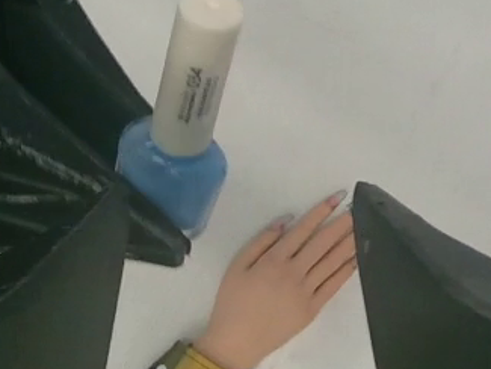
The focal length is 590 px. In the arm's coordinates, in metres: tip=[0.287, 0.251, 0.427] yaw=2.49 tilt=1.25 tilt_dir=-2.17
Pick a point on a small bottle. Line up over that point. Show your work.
Small bottle: pixel (171, 158)
Going straight down, the gripper lands at: (316, 305)
Gap right in the image ≈ -0.018 m
Gap up in the image ≈ 0.011 m
Image right, in the arm's axes = (cos(yaw), sin(yaw)) = (cos(2.49), sin(2.49)) = (-0.795, 0.606)
Image up, in the arm's axes = (-sin(yaw), cos(yaw)) = (-0.606, -0.795)
Move = gap right · image right + gap up · image up = -0.018 · (-0.795, 0.606) + 0.011 · (-0.606, -0.795) = (0.008, -0.020) m
New position = tip + move = (0.287, 0.251) + (0.008, -0.020) = (0.295, 0.231) m
Distance to move = √(0.008² + (-0.020)²) = 0.022 m
Lined up before moving (within 0.02 m)? 0.022 ≥ 0.02, so no
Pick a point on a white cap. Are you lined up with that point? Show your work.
White cap: pixel (207, 21)
Going straight down, the gripper lands at: (316, 305)
Gap right in the image ≈ 0.000 m
Gap up in the image ≈ 0.029 m
Image right, in the arm's axes = (cos(yaw), sin(yaw)) = (cos(2.49), sin(2.49)) = (-0.795, 0.606)
Image up, in the arm's axes = (-sin(yaw), cos(yaw)) = (-0.606, -0.795)
Move = gap right · image right + gap up · image up = 0.000 · (-0.795, 0.606) + 0.029 · (-0.606, -0.795) = (-0.018, -0.023) m
New position = tip + move = (0.287, 0.251) + (-0.018, -0.023) = (0.269, 0.228) m
Distance to move = √((-0.018)² + (-0.023)²) = 0.029 m
Lined up (within 0.02 m)? 0.029 ≥ 0.02, so no
